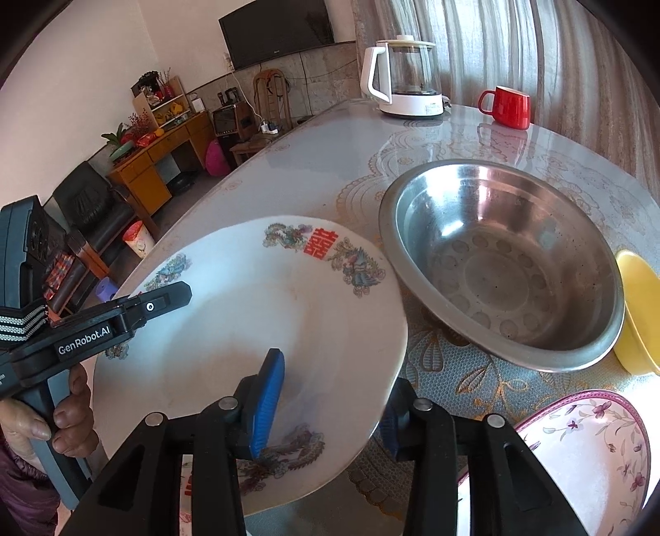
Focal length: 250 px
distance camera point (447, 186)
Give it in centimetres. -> about 16.1 cm
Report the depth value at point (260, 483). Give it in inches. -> about 3.0 in
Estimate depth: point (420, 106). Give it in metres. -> about 0.353 m
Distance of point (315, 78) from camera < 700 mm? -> no
